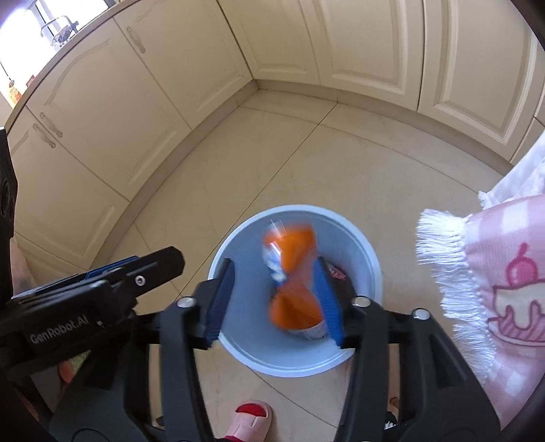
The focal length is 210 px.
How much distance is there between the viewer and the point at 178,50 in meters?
0.605

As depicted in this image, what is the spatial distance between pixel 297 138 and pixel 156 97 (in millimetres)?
594

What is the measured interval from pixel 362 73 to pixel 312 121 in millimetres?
284

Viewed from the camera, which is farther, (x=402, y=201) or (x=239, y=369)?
(x=402, y=201)

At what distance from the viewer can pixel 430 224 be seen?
46.0 cm

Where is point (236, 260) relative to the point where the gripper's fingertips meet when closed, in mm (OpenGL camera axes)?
(-63, -48, -211)

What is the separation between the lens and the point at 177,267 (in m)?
0.111

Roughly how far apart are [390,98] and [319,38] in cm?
33.1

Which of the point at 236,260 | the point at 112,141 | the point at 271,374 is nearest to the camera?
the point at 271,374

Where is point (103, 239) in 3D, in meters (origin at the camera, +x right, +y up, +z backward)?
(-0.775, -0.133, -0.718)

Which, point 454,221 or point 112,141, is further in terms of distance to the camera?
point 112,141

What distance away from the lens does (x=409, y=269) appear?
43.0 cm

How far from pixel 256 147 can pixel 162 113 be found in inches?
16.82

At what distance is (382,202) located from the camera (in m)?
0.536

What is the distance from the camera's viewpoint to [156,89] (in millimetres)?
638

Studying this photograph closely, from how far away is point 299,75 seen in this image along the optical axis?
774mm

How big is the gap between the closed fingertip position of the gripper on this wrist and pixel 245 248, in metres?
0.222

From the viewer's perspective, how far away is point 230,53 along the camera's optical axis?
78.4 centimetres

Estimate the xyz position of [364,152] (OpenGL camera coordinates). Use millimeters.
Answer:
(299, 189, -633)

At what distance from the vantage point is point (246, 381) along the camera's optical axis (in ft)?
1.324

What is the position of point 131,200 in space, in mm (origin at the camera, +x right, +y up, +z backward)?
(-630, 44, -776)

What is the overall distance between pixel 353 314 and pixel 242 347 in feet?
0.791

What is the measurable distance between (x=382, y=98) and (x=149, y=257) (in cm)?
81.2

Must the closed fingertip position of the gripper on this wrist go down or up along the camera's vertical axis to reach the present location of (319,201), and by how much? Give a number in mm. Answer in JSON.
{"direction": "up", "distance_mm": 61}

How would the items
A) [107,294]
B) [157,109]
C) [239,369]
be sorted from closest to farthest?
[107,294] → [239,369] → [157,109]

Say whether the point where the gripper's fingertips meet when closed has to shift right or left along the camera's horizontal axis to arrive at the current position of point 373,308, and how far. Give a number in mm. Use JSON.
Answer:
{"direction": "right", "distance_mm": 38}
